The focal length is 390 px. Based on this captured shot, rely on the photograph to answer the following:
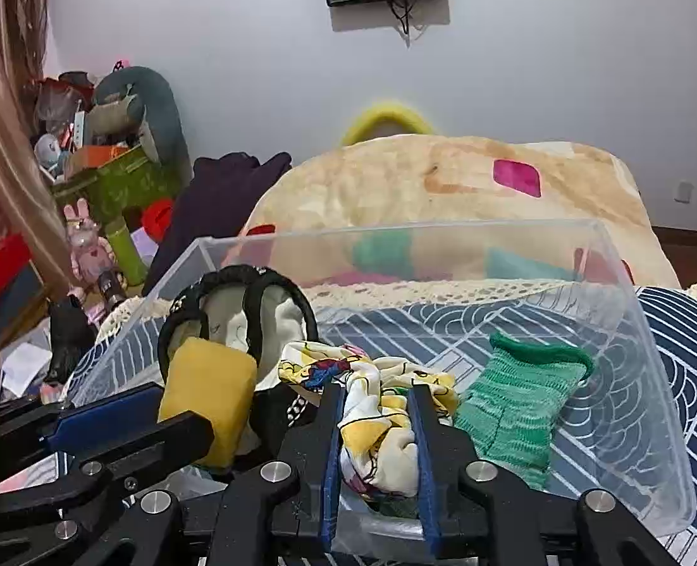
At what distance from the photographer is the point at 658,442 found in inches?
3.51

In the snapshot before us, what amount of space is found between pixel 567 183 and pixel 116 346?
680 mm

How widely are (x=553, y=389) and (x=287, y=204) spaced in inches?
22.21

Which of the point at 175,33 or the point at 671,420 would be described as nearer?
the point at 671,420

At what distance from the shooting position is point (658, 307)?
18.6cm

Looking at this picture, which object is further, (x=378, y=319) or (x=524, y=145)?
(x=524, y=145)

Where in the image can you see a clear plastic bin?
(660, 390)

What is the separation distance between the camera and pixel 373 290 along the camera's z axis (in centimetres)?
26.9

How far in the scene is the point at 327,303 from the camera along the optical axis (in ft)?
0.920

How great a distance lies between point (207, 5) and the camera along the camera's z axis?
1.195 meters

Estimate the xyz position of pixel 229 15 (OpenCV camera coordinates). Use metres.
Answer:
(-0.474, -1.045, 1.215)

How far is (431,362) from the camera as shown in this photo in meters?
0.220

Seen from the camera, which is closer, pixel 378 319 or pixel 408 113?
pixel 378 319

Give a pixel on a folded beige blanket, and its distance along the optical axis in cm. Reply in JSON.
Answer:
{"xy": [445, 188], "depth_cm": 59.0}

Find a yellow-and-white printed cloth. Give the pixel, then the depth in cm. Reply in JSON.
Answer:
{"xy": [376, 422], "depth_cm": 10.0}

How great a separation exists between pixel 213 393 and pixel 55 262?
177.9 centimetres

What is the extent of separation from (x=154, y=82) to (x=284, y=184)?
1164 millimetres

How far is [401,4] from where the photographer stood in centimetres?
108.6

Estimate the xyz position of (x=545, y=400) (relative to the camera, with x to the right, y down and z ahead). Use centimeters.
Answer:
(8.6, 5.1, 15.0)

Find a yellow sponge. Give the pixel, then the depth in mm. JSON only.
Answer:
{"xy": [208, 390], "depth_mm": 152}

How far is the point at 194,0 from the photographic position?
1.185 m
